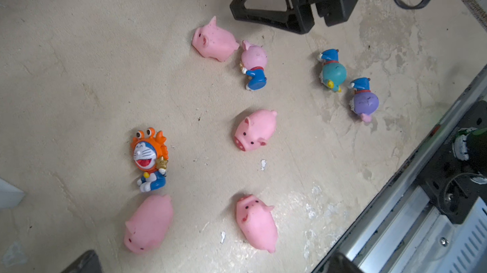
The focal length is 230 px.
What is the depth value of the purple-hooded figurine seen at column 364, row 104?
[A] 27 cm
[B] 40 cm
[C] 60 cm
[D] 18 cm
A

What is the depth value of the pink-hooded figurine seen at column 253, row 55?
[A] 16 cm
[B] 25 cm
B

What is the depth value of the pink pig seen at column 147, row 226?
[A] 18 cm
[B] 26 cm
A

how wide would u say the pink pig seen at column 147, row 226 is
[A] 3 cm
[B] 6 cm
A

